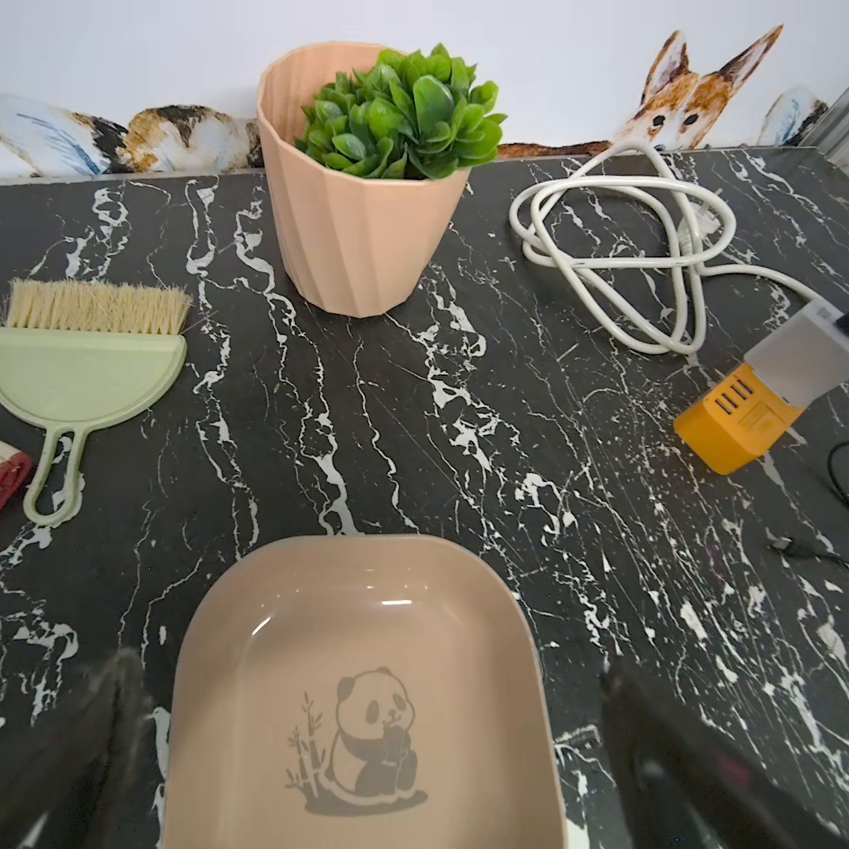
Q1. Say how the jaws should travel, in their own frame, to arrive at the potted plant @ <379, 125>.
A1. 0.4 cm to the right, then 10.2 cm up, then 22.6 cm forward

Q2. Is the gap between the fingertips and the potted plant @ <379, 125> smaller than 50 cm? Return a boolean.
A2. true

